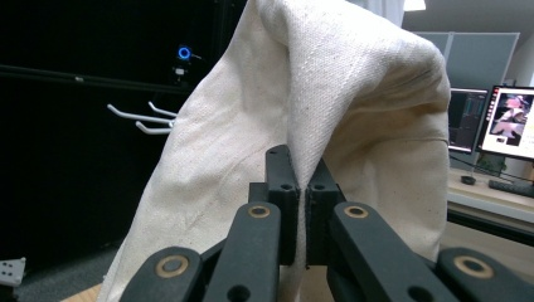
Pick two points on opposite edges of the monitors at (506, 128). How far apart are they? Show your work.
True size ≈ 33.0 cm
Edge pixels: (506, 155), (508, 87)
Size in pixels = √((508 - 506)² + (155 - 87)²) = 68 px
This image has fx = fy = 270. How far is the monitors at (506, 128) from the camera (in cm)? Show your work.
Distance = focal length · true size / size in pixels = 270 · 33.0 / 68 = 131.0 cm
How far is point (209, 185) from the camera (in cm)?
15.5
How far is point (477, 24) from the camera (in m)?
2.024
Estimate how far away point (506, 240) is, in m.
1.114
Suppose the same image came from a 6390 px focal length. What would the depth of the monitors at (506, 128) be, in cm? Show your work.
Distance = focal length · true size / size in pixels = 6390 · 33.0 / 68 = 3101.0 cm
